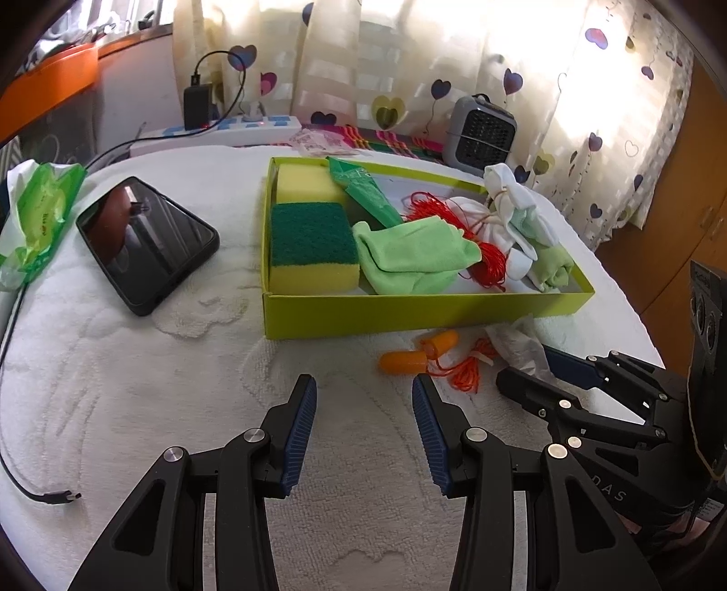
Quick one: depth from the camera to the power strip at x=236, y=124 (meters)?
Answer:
0.302 m from the camera.
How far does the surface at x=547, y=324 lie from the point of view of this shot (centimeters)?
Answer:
Looks like 20.1 cm.
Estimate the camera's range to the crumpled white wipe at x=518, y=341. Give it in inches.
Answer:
Approximately 6.4 in.
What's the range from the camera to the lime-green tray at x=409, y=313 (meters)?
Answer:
Somewhere near 0.142 m.
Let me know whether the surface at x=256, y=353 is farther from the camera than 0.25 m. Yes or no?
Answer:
no
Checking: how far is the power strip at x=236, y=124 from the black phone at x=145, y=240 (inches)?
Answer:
My estimate is 10.5 in.
